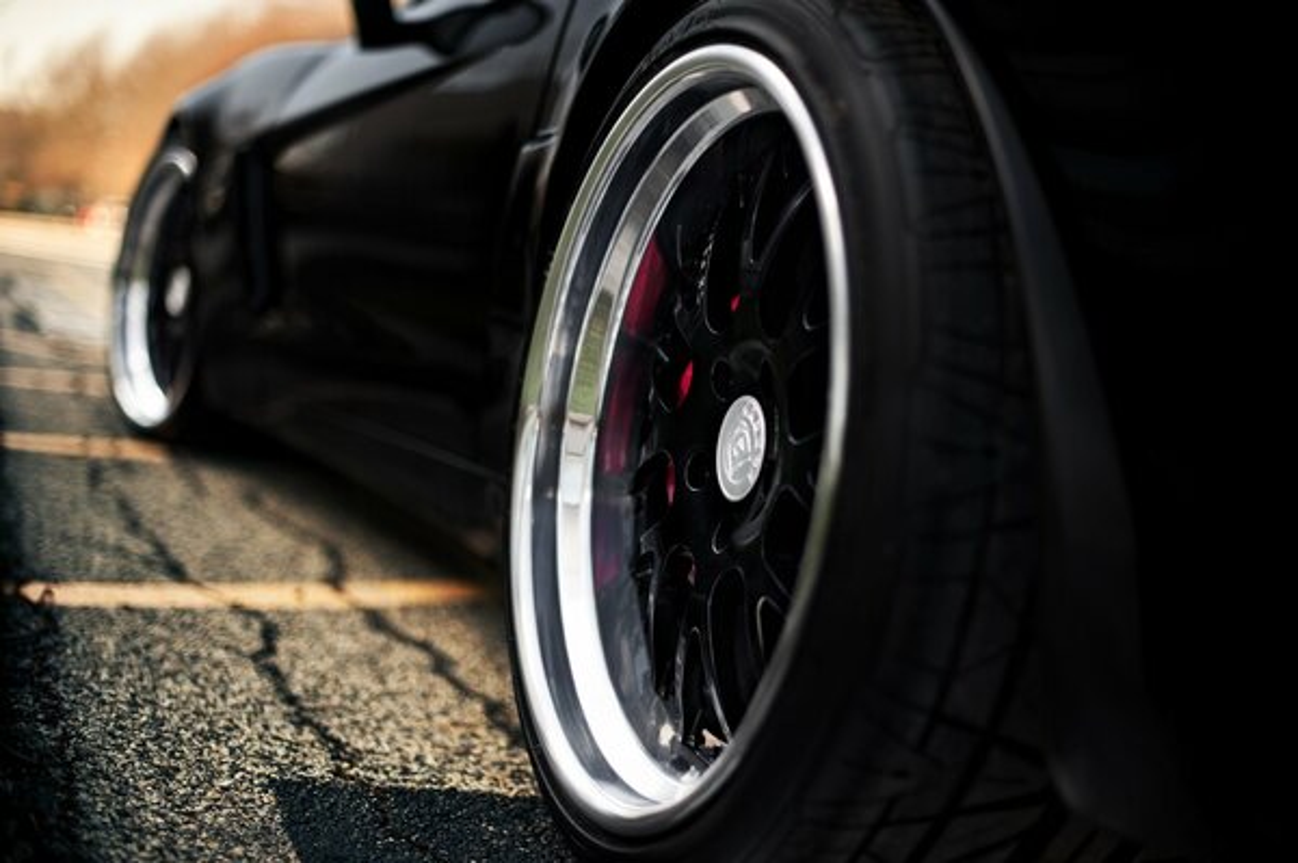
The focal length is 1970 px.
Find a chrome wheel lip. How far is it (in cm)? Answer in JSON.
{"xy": [544, 474], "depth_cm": 134.8}
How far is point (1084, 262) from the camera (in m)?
0.98
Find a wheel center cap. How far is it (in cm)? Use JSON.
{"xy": [740, 448], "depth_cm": 120.9}
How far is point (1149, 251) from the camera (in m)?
0.97
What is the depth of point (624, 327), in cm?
133.1
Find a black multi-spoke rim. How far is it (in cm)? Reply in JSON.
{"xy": [680, 435], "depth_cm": 128.2}
